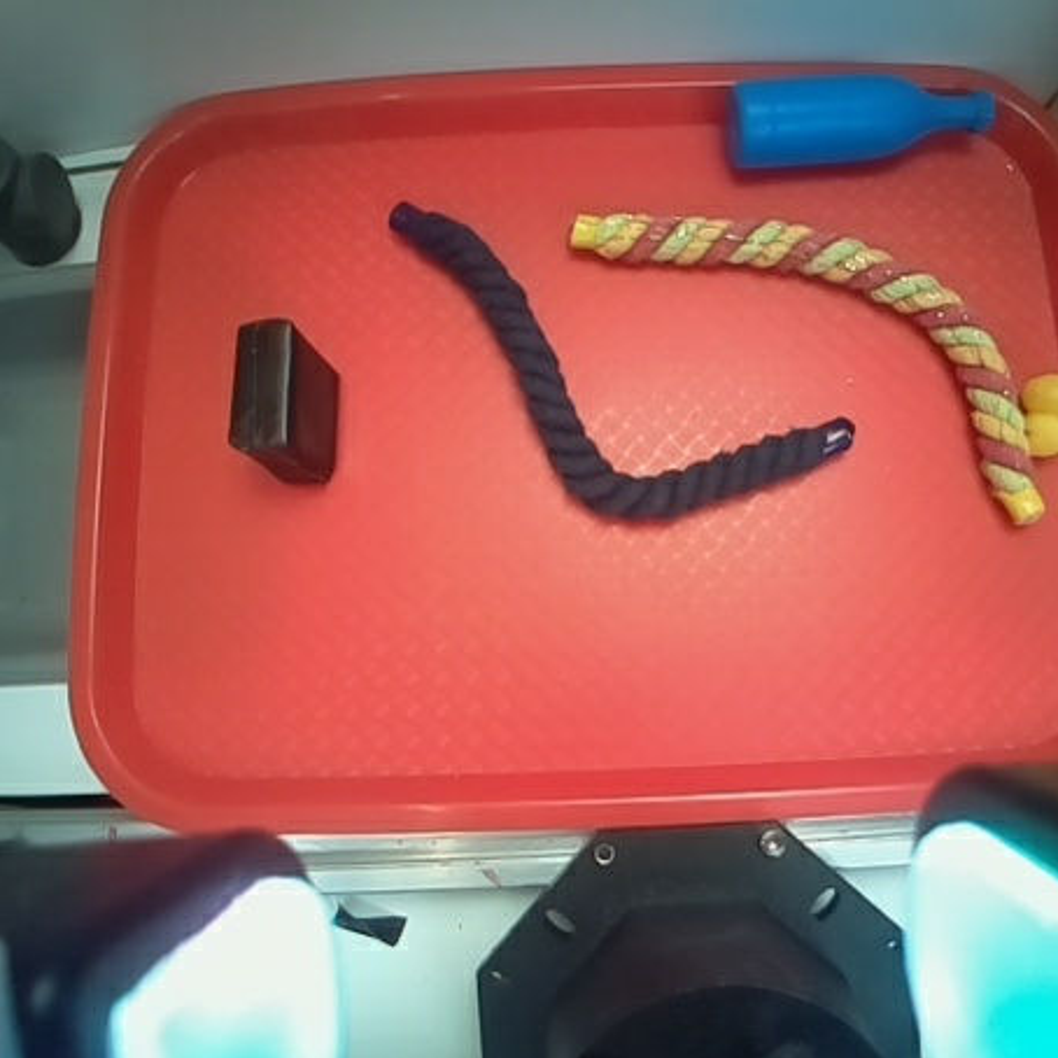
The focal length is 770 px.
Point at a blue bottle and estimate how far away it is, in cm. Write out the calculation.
Pixel: (844, 122)
Endpoints: (859, 76), (863, 162)
Apparent size = √((863 − 859)² + (162 − 76)²) = 86 px
Real size ≈ 3.3 cm
Depth = focal length × real size / apparent size = 770 × 3.3 / 86 = 29.5 cm
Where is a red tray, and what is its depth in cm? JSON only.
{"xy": [625, 653], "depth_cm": 30.2}
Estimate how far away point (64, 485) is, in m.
0.314
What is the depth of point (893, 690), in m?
0.302
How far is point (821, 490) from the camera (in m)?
0.310
